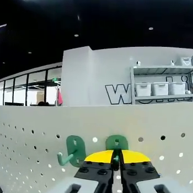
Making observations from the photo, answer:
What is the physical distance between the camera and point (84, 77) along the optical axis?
2638 millimetres

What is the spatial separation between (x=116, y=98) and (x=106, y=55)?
43.24 inches

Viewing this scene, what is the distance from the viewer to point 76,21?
1.989m

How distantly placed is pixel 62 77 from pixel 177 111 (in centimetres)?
288.6

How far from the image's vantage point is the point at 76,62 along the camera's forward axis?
275.3 centimetres

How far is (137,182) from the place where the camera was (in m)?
0.053

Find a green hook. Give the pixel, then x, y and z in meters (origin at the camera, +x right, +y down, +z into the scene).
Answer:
[116,144], at (0.021, 0.053, 0.120)

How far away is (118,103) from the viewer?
254.9 centimetres

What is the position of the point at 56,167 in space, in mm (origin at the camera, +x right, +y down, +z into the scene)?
(-62, 102, 141)

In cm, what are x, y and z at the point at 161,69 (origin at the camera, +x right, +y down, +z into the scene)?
(126.9, -53.9, 201.8)

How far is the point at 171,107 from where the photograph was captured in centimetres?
10.8

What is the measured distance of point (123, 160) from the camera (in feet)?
0.282

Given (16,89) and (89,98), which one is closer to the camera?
(89,98)

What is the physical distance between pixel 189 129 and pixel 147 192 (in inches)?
3.90

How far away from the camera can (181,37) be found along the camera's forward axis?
1.907 m

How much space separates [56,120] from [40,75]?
4.248 meters

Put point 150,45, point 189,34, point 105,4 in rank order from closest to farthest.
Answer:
point 105,4
point 189,34
point 150,45

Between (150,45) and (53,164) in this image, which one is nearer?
(53,164)
